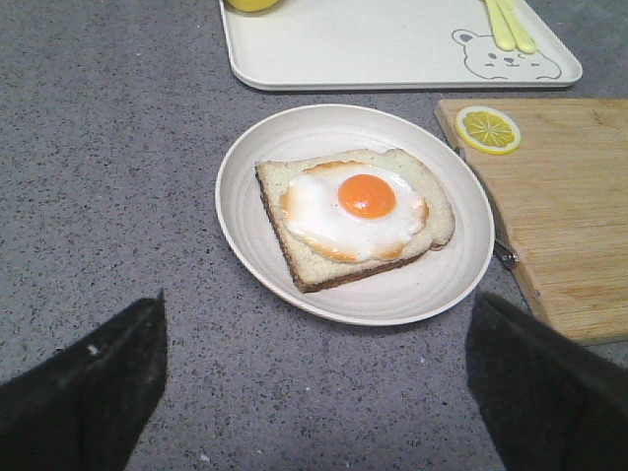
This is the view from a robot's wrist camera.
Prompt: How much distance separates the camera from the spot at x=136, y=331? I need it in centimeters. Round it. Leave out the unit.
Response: 9

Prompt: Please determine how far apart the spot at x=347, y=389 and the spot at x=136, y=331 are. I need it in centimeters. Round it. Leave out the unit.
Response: 22

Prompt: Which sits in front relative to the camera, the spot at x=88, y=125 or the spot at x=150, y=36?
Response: spot at x=88, y=125

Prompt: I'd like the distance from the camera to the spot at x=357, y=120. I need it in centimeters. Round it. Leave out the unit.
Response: 40

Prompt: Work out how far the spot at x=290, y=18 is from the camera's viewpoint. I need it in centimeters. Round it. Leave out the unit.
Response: 51

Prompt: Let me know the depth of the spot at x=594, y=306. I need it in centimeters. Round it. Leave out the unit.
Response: 33

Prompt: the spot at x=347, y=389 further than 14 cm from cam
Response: yes

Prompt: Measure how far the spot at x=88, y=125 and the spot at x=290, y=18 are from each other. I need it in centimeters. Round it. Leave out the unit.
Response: 25

